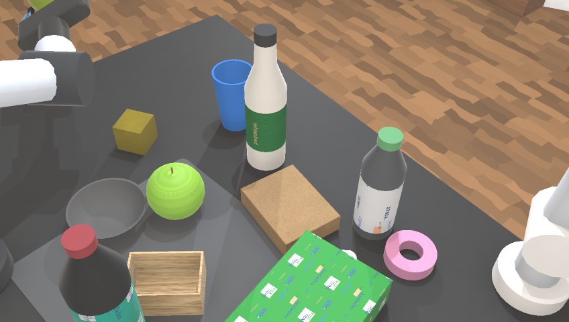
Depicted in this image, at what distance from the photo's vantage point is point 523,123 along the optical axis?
2113 millimetres

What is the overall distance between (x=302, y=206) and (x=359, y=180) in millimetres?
96

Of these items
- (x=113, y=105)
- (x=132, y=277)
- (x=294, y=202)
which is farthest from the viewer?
(x=113, y=105)

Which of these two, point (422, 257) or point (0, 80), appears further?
point (422, 257)

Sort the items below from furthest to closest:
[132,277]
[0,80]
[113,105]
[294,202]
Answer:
[113,105] → [294,202] → [132,277] → [0,80]

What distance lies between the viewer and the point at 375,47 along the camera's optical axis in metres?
2.445

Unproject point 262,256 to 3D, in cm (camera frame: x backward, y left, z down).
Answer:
(-75.2, 2.9, 12.8)

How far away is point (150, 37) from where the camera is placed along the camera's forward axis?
97.32 inches

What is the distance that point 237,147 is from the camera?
2.952 ft

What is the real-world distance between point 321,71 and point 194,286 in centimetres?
171.0

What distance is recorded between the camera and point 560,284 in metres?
0.690

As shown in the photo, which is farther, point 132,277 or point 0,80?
point 132,277

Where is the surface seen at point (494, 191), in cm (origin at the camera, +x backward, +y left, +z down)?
(-186.8, -69.9, 10.2)

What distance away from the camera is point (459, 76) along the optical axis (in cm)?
230.9

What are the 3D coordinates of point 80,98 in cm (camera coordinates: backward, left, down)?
(-73.8, 26.9, -8.2)

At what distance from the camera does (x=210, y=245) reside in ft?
2.505

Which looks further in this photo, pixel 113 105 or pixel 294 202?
pixel 113 105

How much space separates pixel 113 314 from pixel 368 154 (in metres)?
0.350

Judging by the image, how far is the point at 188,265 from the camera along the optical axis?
718mm

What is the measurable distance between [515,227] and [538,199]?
1191 millimetres

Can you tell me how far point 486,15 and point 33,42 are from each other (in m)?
2.293

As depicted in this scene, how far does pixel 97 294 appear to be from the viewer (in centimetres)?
53.5

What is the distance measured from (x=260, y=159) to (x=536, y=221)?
393 millimetres
